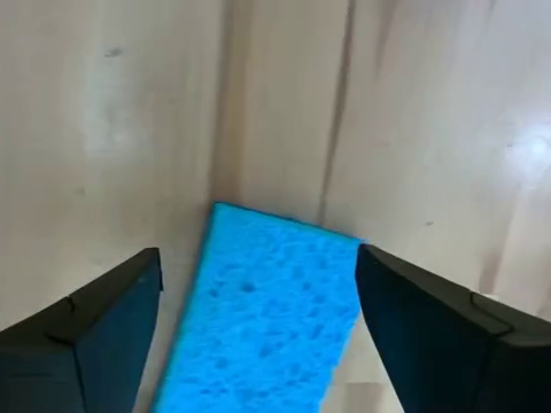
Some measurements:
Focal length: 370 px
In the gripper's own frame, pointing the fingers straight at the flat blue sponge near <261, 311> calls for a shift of 0.1 centimeters to the right and 3.3 centimeters down.
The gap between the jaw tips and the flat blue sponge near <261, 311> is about 4.0 centimeters.
